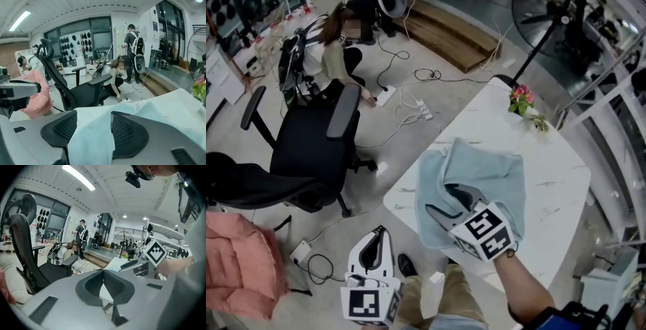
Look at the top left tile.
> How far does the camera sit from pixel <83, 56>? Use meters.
2.192 m
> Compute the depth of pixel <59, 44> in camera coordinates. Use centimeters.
242.0 cm
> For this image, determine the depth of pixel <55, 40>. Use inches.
90.6 in
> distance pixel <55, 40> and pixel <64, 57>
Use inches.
41.4 in
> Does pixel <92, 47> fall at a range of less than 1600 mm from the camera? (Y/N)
N
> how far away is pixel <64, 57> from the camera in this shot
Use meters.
2.761 m
